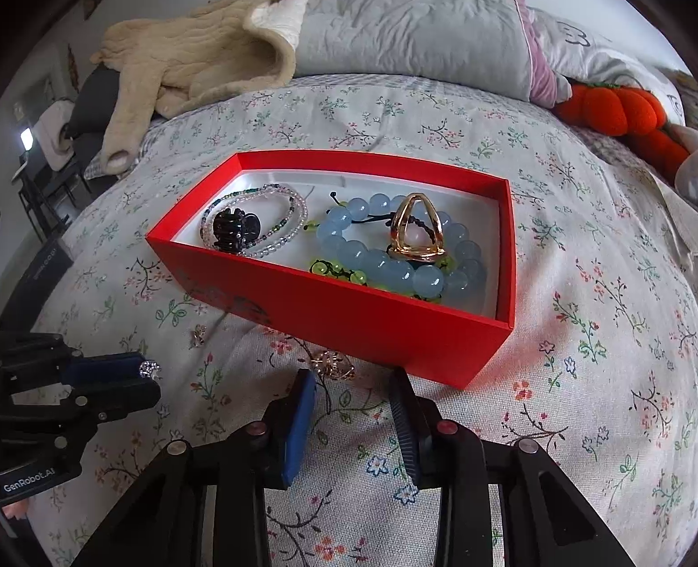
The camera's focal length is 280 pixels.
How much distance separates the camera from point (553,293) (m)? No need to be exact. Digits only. 0.14
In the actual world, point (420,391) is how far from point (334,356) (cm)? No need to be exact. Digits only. 4
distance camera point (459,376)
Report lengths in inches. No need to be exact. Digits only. 4
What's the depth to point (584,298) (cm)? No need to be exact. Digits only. 13
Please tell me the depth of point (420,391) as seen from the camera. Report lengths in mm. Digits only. 111
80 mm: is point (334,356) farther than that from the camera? yep
